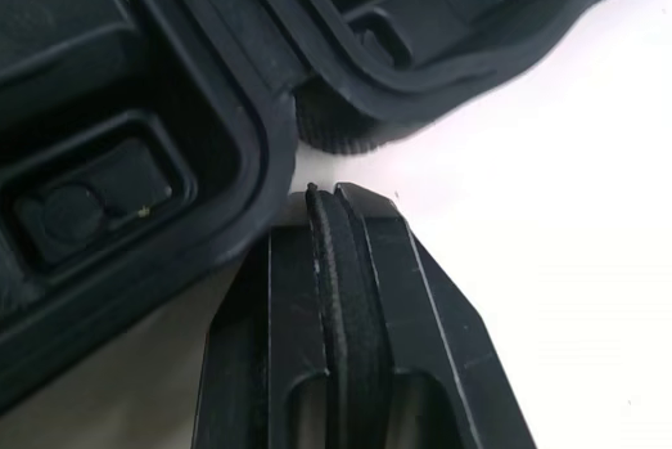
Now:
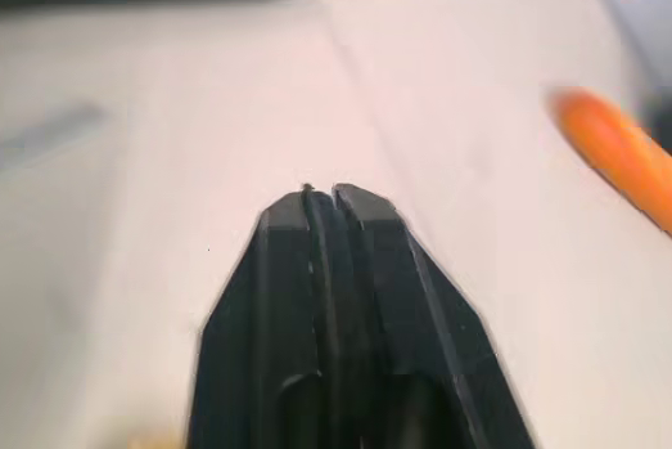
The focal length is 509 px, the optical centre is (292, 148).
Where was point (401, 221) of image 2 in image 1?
on the gripper
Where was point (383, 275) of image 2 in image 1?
on the gripper
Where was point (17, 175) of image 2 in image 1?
out of view
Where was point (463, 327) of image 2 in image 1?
on the gripper
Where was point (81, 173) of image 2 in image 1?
out of view
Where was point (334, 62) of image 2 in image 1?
out of view
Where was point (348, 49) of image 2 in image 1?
out of view
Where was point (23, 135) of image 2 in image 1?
out of view
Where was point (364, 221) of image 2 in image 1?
on the gripper
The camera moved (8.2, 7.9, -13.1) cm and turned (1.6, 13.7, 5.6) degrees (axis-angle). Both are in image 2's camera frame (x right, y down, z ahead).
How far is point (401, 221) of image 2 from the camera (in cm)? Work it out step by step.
In image 1: it moves with the camera, so can't triangulate
Depth ≈ 7.7 cm
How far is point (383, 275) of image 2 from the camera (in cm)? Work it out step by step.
In image 1: it moves with the camera, so can't triangulate
Depth ≈ 6.7 cm
